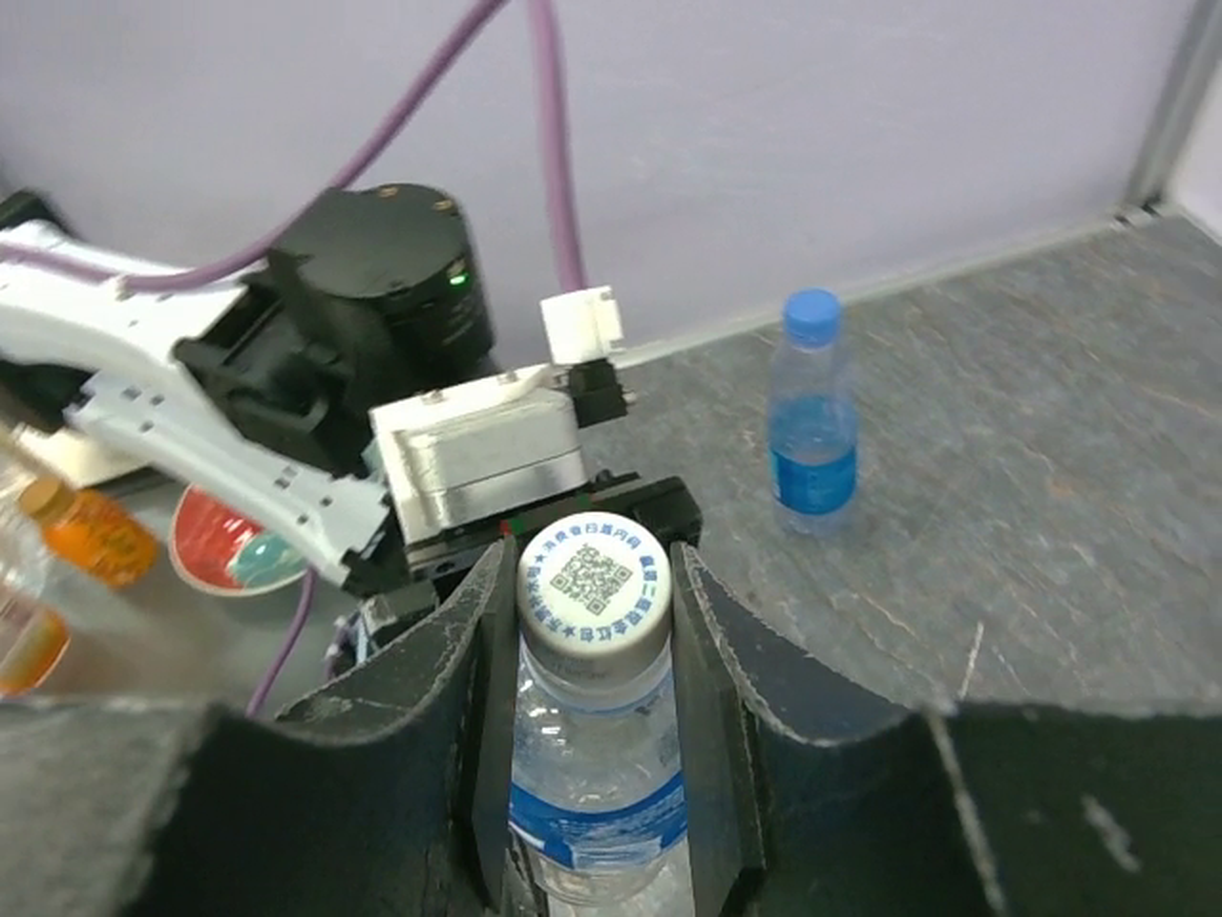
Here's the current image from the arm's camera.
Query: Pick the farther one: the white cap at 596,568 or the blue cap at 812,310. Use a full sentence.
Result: Measured from the camera, the farther of the white cap at 596,568 and the blue cap at 812,310 is the blue cap.
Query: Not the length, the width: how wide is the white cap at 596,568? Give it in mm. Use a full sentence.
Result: The estimated width of the white cap at 596,568 is 24 millimeters.
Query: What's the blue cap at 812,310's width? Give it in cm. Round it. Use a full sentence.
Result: The true width of the blue cap at 812,310 is 3 centimeters.
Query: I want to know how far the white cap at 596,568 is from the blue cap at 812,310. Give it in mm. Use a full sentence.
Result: The direct distance between the white cap at 596,568 and the blue cap at 812,310 works out to 346 millimeters.
